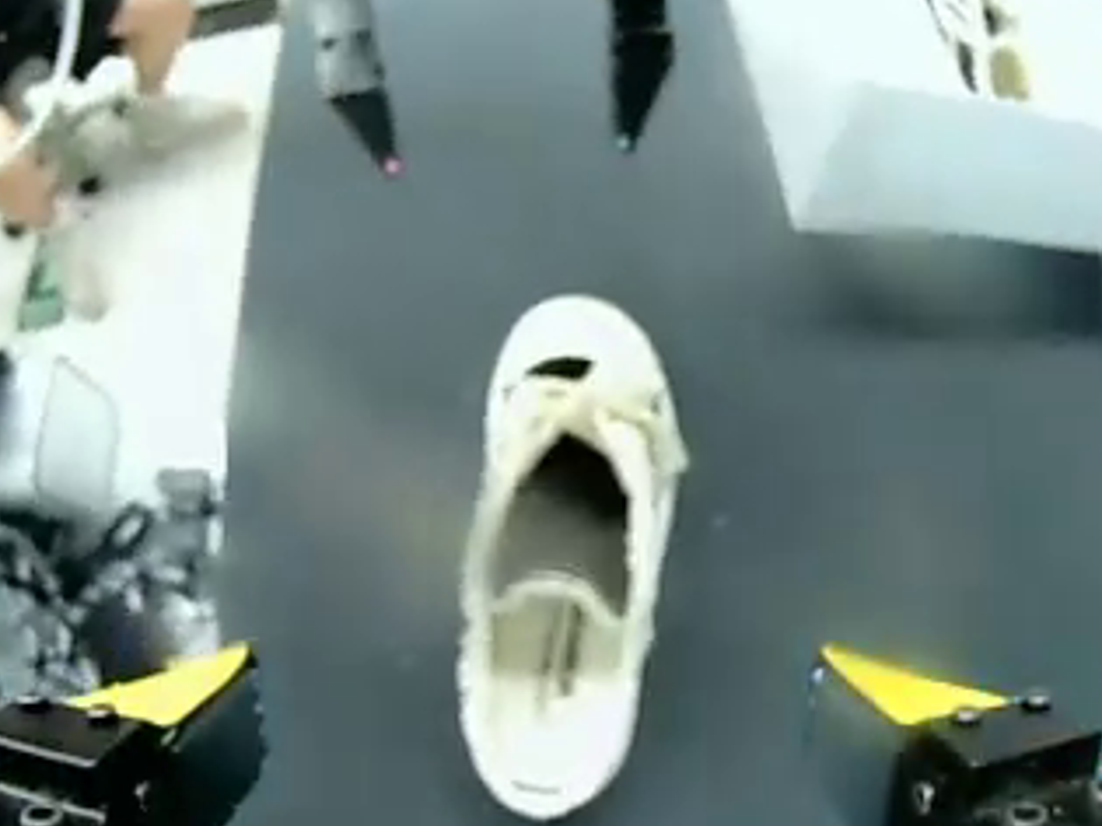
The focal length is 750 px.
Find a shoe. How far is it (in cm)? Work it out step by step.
Position in the image: (557, 561)
Edge pixels: (468, 544), (658, 573)
Span in the image = sqrt((658 - 468)^2 + (573 - 544)^2) = 192 px
Actual span: about 8.1 cm
Depth = focal length * actual span / span in the image = 750 * 8.1 / 192 = 31.6 cm
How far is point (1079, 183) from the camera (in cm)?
39.5
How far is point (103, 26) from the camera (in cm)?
102.1
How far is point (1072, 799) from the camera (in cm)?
5.7
